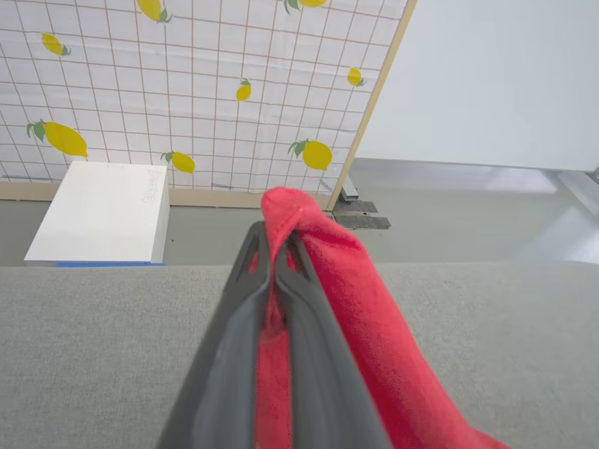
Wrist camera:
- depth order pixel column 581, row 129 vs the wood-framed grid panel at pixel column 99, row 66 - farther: pixel column 581, row 129
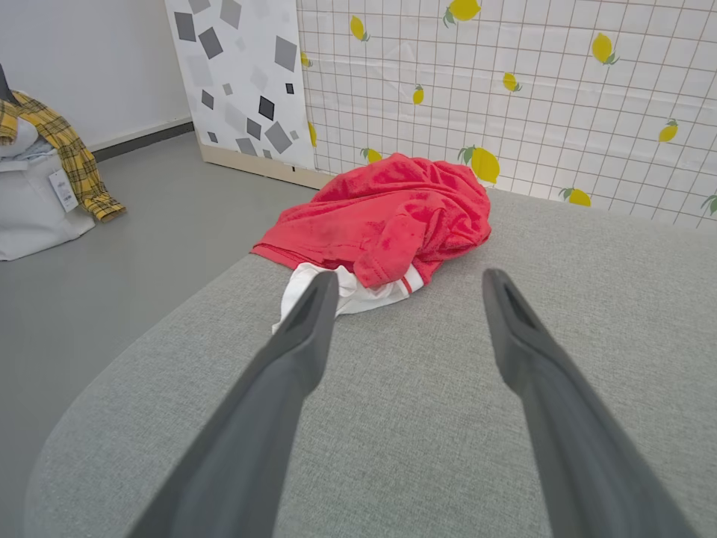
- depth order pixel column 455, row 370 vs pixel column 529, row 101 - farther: pixel column 529, row 101
